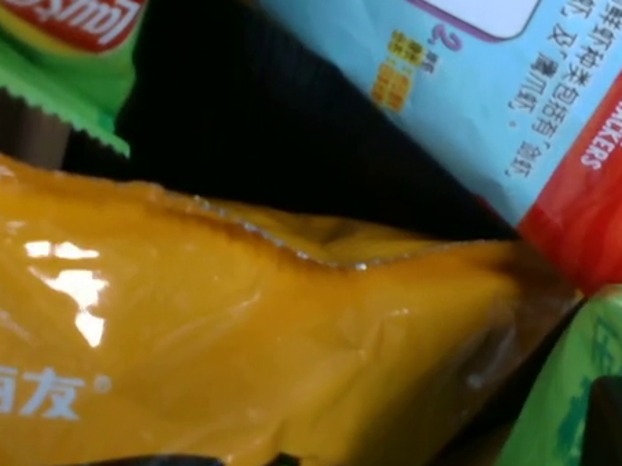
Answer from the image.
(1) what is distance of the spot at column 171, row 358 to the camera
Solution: The camera sees the spot at column 171, row 358 at a depth of 13.1 cm.
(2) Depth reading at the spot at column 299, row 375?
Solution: Along the camera's viewing axis, the spot at column 299, row 375 is 13.9 cm out.
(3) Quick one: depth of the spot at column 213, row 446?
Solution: The spot at column 213, row 446 lies at roughly 13.0 cm from the camera.
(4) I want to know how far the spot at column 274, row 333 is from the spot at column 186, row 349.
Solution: A straight line from the spot at column 274, row 333 to the spot at column 186, row 349 would be 1.5 cm long.
